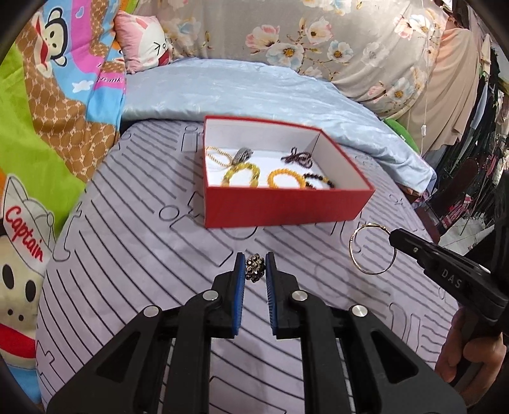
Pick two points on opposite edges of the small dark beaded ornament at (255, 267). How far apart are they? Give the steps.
Physical size ≈ 2.0 cm
Edge pixels: (255, 253), (255, 282)
Size in pixels = 282 - 253 = 29 px
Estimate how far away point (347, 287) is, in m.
0.206
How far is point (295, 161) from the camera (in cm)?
36.3
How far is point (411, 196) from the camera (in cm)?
61.7
